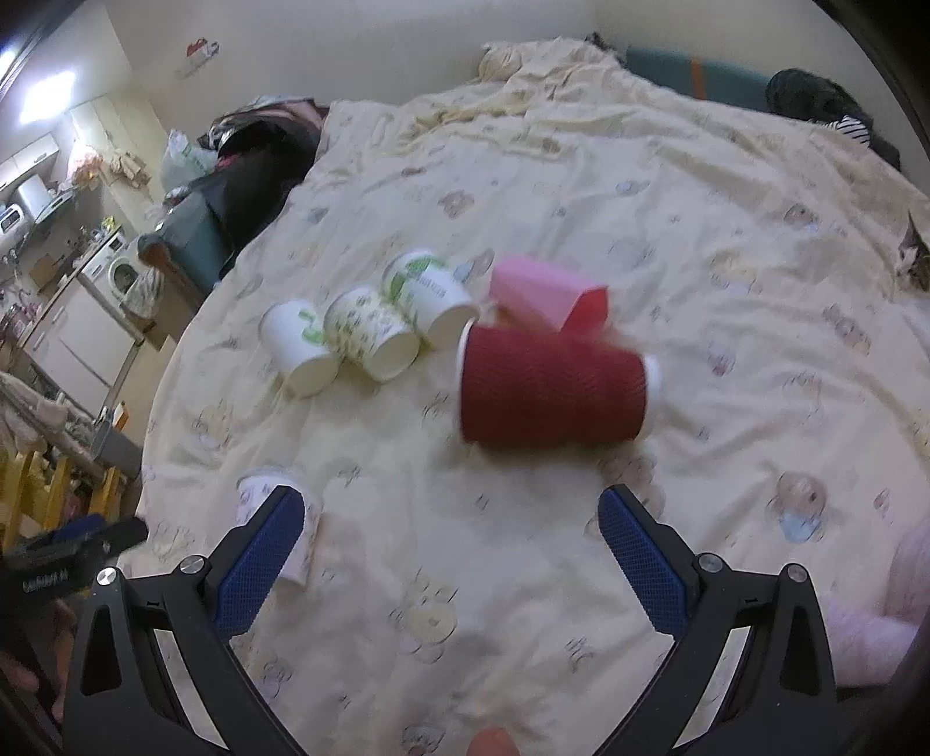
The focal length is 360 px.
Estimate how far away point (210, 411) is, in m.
0.351
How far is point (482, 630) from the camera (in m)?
0.175
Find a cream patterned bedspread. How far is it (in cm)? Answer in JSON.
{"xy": [741, 237], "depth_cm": 29.0}
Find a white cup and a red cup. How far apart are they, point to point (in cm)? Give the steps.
White cup: pixel (418, 282), depth ≈ 30.4 cm
Red cup: pixel (528, 389), depth ≈ 20.9 cm
Difference across the image ≈ 11.9 cm
Depth difference = 30.4 − 20.9 = 9.5 cm
Distance = √(difference across the image² + depth difference²) = √(11.9² + 9.5²) = 15.2 cm
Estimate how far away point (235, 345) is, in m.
0.402
